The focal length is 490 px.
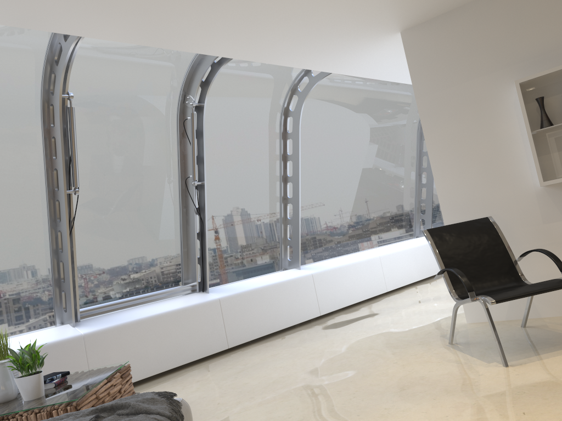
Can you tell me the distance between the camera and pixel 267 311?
19.5ft

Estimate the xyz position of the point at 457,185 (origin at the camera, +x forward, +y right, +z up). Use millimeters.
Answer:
(4585, 1662, 235)

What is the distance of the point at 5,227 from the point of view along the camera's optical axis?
4449 millimetres

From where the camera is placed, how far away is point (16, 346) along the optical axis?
13.8ft

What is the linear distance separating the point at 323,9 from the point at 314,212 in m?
3.68

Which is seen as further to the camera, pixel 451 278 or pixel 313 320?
pixel 313 320

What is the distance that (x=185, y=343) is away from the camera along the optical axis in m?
5.15

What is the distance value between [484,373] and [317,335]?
256cm

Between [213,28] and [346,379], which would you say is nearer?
[346,379]

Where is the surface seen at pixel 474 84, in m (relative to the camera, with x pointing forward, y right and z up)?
(4.46, 1.77, 1.16)

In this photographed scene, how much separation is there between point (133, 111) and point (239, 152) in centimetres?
150

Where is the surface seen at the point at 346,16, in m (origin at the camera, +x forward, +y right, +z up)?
(4.23, 0.57, 1.69)

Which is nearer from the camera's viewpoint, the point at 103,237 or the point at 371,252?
the point at 103,237

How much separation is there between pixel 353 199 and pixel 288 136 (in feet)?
6.07

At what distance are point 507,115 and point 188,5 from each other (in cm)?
287

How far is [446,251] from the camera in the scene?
3.98 meters

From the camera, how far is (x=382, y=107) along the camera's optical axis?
8.03 metres

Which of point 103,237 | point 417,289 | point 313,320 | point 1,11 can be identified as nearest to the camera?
point 1,11

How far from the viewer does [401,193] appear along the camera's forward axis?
8.83 metres

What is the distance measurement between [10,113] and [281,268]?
12.8 ft

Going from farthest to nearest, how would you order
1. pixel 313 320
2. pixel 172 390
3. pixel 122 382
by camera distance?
pixel 313 320 → pixel 172 390 → pixel 122 382

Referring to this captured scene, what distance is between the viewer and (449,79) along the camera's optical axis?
458 centimetres

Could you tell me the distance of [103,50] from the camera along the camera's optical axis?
4.57 meters
